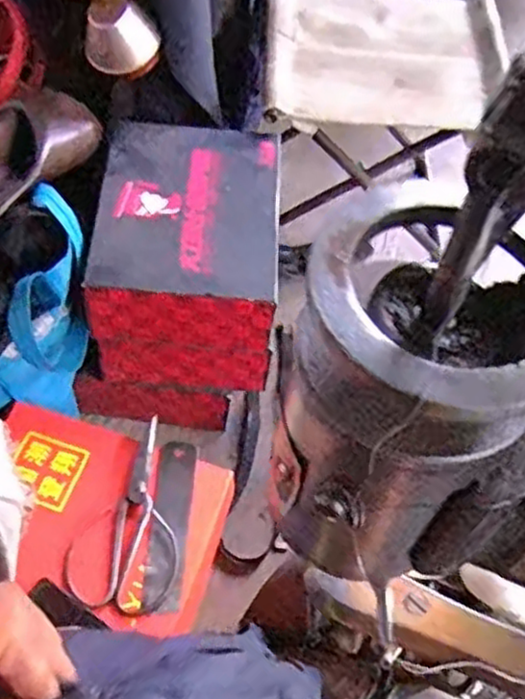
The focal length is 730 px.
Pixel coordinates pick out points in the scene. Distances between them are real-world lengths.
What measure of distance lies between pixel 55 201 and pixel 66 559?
0.286 meters

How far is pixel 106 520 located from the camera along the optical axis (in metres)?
0.588

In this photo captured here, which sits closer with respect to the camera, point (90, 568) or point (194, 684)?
point (194, 684)

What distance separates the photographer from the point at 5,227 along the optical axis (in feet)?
1.981

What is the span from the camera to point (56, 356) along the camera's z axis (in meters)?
0.642

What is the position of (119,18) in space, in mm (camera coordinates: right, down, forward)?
(-125, -285, 649)

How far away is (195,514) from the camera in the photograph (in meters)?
0.602

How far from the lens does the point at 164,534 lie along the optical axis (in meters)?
0.586

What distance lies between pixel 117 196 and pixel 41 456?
231 millimetres

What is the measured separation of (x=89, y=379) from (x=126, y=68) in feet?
0.947

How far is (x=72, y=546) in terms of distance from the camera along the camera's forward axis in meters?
0.572

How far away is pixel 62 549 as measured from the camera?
56.8 centimetres

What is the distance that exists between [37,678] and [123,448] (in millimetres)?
379

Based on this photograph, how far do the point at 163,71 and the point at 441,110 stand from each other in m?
0.270

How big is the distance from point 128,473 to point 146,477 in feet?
0.057

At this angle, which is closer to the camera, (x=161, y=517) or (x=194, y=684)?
(x=194, y=684)

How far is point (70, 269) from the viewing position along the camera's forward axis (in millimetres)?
605

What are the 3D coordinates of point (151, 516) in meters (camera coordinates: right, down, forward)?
(-0.092, 0.138, 0.592)

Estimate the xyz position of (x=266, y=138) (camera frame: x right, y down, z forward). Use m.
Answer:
(0.003, -0.199, 0.717)

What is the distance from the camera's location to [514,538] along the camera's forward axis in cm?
19.1
